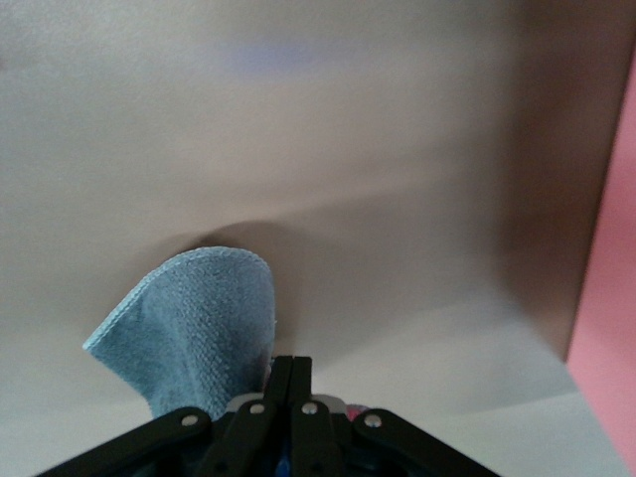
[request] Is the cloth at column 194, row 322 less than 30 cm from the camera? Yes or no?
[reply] Yes.
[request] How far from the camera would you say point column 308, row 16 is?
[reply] Point column 308, row 16 sits about 15.4 cm away.
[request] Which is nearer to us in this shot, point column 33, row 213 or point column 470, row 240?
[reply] Should be point column 33, row 213.
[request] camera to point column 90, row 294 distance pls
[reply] About 22.0 cm.
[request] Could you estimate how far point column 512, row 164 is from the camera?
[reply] Close to 19.9 cm.
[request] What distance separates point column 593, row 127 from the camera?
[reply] Around 19.1 cm.
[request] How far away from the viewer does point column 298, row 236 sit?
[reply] Estimated at 21.1 cm.
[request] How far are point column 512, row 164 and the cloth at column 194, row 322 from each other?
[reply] Around 17.6 cm, point to point.
